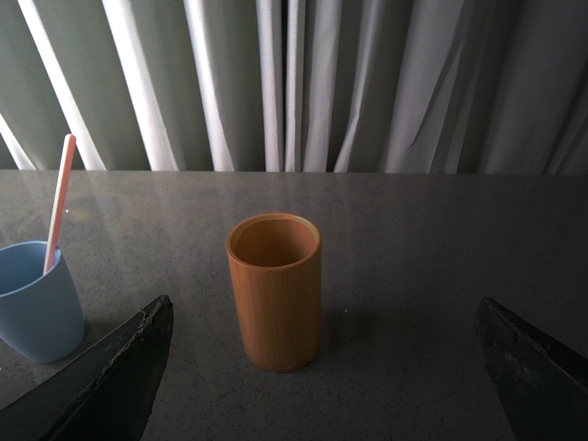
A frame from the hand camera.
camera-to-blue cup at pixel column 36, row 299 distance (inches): 12.2
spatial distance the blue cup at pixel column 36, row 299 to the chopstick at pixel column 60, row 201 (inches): 3.4
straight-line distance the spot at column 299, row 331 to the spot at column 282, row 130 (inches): 17.4
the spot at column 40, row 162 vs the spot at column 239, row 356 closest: spot at column 239, row 356
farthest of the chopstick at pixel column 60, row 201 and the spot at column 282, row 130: spot at column 282, row 130
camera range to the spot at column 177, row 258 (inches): 19.4
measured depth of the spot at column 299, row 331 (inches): 12.3
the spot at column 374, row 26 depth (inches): 21.2
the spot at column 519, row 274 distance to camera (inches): 17.7
